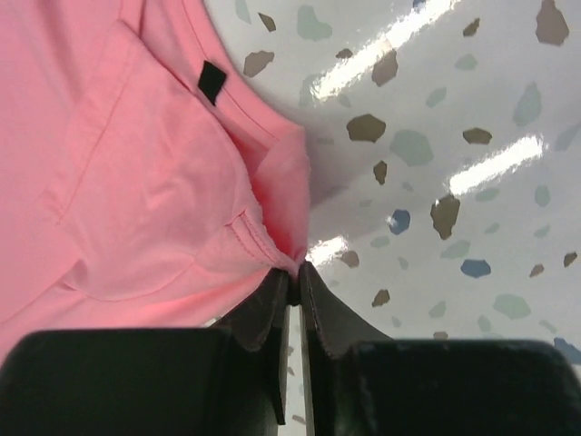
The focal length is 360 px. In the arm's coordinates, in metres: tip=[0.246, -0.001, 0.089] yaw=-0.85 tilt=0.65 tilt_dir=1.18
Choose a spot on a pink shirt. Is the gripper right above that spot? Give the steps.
Pink shirt: pixel (152, 202)
Going straight down, the gripper lands at: (336, 216)
Error right in the image: about -0.128 m
Error up in the image: about 0.001 m
Image right, in the arm's axes = (cos(yaw), sin(yaw)) = (cos(-0.85), sin(-0.85)) = (0.660, -0.751)
Image up, in the arm's axes = (-sin(yaw), cos(yaw)) = (0.751, 0.660)
Move = error right * image right + error up * image up = -0.128 * (0.660, -0.751) + 0.001 * (0.751, 0.660) = (-0.084, 0.097) m
Goal = tip + move = (0.246, -0.001) + (-0.084, 0.097) = (0.162, 0.096) m
Length of the move = sqrt((-0.084)^2 + 0.097^2) = 0.128 m
Lined up (within 0.02 m)? 0.128 >= 0.02, so no
